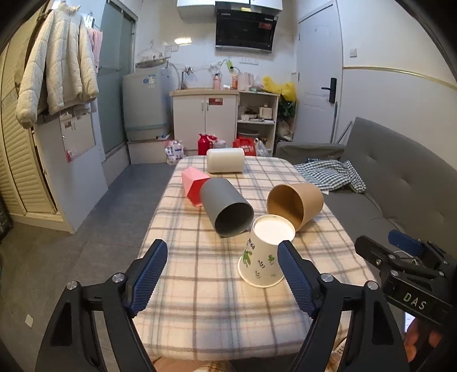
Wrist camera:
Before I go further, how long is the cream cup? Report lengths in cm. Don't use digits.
Eleven centimetres
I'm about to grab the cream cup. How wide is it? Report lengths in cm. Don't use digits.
Seven centimetres
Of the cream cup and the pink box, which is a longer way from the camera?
The cream cup
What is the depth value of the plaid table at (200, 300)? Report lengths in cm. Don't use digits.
Nineteen centimetres
